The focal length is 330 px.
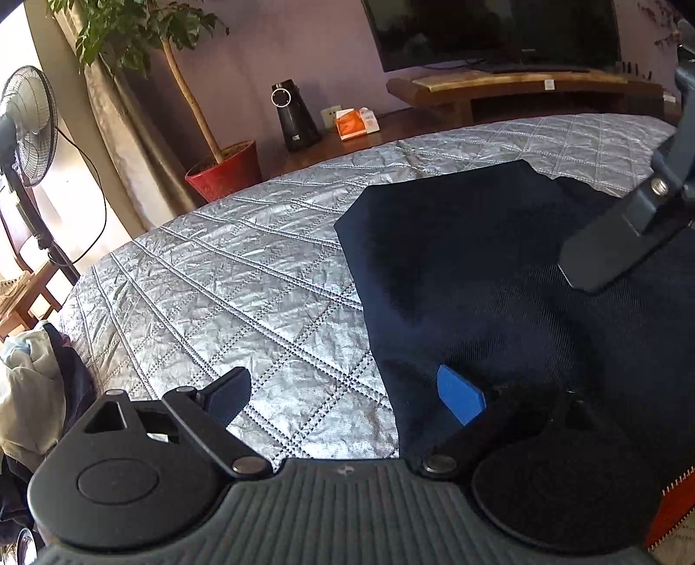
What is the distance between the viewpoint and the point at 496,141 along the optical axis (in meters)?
0.324

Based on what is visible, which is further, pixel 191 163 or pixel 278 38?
pixel 191 163

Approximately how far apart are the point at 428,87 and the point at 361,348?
2.487ft

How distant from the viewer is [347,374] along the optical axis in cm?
16.9

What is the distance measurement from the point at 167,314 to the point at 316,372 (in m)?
0.173

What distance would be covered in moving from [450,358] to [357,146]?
77.6cm

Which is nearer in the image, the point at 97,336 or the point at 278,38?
the point at 97,336

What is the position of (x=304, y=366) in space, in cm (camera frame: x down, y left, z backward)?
(4.0, 2.3, -18.0)

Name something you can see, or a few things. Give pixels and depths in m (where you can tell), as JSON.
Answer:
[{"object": "navy garment", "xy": [500, 270]}, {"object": "quilted bed", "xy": [216, 278], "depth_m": 0.279}]

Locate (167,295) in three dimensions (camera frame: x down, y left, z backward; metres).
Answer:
(0.000, 0.176, -0.288)

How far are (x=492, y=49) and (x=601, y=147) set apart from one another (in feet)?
2.277

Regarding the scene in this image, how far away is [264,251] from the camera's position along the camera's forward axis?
286 mm

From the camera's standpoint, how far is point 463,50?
0.683 meters

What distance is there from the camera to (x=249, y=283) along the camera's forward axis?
25.8 centimetres

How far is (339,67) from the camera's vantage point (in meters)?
0.918

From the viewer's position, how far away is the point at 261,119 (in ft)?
3.344

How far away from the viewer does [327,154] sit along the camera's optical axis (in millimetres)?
811

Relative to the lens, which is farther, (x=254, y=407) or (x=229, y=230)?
(x=229, y=230)
